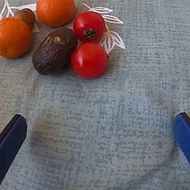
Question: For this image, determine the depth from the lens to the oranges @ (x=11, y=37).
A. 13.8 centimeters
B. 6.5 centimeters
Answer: A

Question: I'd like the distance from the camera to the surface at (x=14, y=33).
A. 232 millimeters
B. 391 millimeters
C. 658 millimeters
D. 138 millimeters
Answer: D

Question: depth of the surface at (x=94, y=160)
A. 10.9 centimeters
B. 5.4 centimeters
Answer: A

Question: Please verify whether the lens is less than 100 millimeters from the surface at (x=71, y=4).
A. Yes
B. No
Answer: B

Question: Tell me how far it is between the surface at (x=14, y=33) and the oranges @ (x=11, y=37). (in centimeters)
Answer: 0.4 centimeters

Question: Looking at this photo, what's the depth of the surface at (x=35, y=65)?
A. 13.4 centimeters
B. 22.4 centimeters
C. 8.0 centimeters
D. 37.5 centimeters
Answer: A

